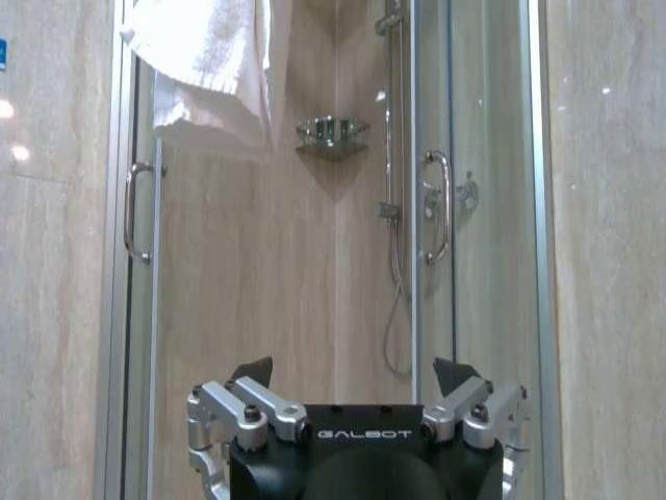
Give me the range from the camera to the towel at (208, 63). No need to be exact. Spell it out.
Forty-three centimetres
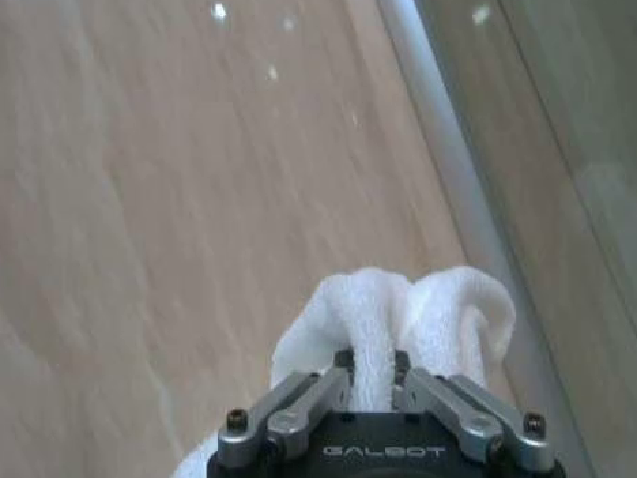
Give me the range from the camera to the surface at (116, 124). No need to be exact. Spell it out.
Twenty-five centimetres
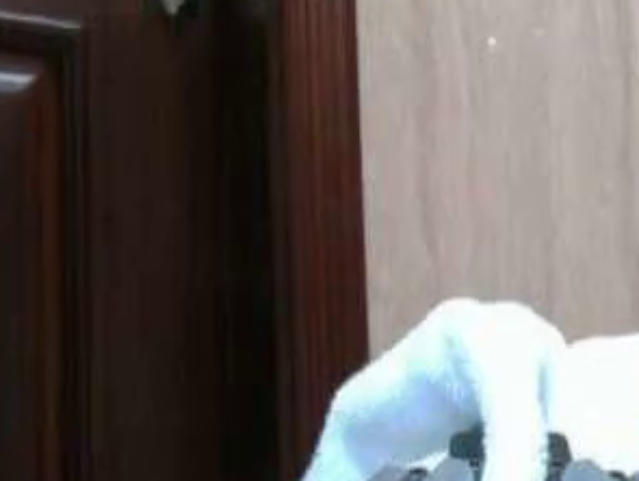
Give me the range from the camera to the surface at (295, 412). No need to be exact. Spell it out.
Fifty-eight centimetres
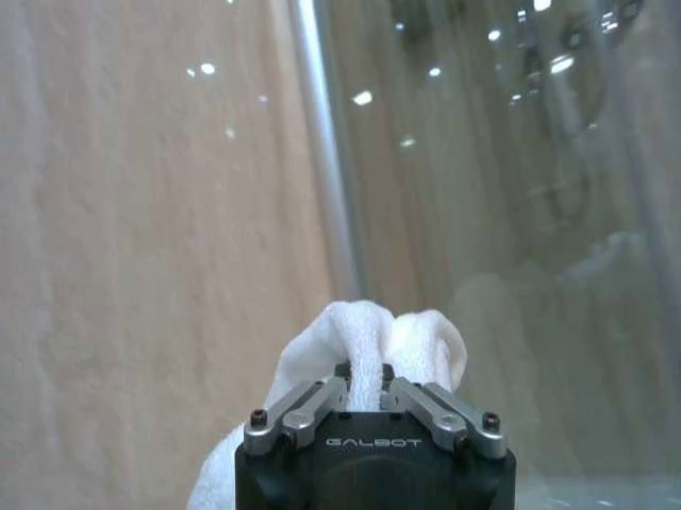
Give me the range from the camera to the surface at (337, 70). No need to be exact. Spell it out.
Fifty-six centimetres
